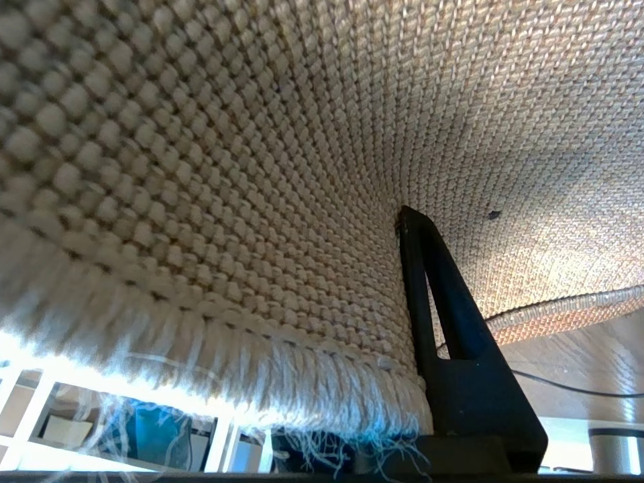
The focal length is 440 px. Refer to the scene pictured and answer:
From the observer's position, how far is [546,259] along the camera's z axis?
0.156 m

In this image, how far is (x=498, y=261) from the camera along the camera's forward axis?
155mm

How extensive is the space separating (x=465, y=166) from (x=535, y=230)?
0.135 ft

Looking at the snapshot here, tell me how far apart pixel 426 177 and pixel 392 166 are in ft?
0.043

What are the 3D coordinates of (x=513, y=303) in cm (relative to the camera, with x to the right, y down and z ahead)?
(8.0, 2.6, 17.4)

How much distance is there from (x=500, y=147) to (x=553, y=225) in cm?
4.2

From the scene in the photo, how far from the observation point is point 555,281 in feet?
0.540

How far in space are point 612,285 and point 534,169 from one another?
0.080 m

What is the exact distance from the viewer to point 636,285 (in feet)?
0.554

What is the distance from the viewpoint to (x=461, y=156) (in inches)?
4.80

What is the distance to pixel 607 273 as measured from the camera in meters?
0.164

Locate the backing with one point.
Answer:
[253, 168]

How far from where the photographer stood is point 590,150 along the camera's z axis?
0.121m

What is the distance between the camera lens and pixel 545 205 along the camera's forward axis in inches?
5.38

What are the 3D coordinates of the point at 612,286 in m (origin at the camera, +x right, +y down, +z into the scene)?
(0.119, 0.018, 0.168)
